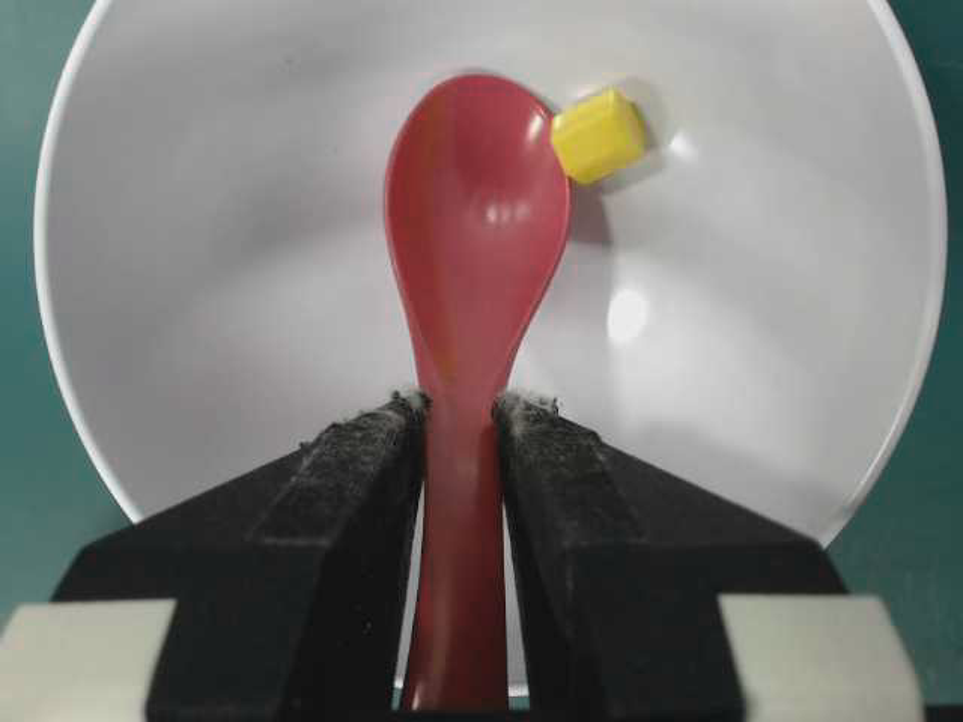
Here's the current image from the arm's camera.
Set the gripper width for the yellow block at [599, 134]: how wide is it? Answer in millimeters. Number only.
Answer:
17
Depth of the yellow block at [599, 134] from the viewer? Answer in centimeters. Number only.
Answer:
18.4
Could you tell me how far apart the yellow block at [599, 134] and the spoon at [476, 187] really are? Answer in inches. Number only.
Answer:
1.0
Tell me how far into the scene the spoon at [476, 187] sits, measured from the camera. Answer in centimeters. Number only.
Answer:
18.8
